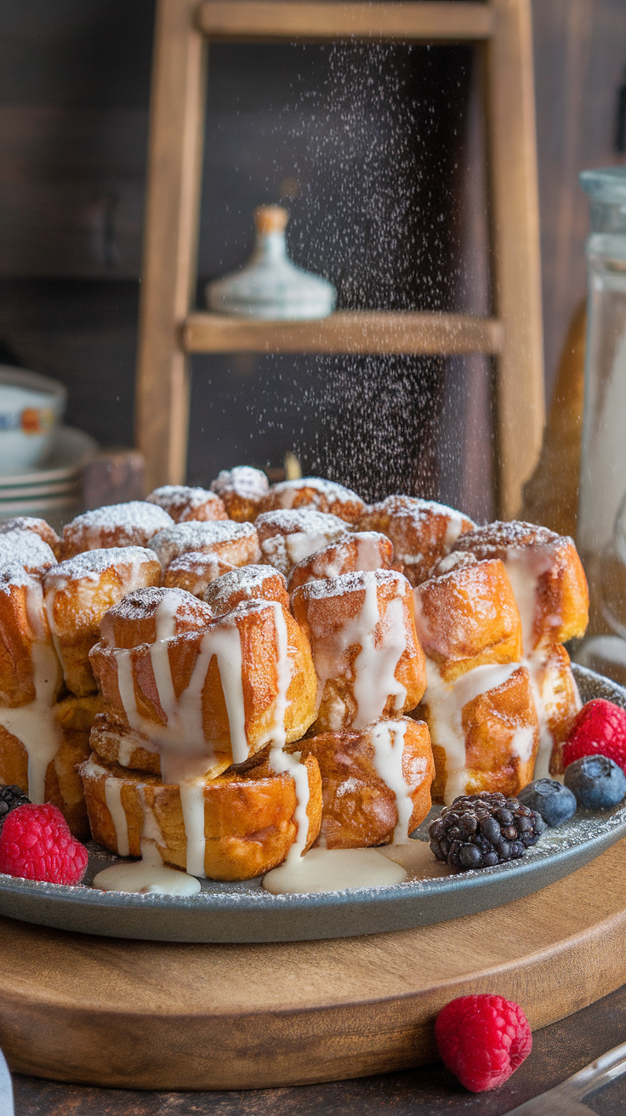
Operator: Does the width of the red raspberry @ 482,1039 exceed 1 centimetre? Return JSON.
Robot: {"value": true}
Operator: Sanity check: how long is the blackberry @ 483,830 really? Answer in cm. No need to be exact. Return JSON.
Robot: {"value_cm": 3}
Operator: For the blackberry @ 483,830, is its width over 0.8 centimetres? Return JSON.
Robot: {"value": true}
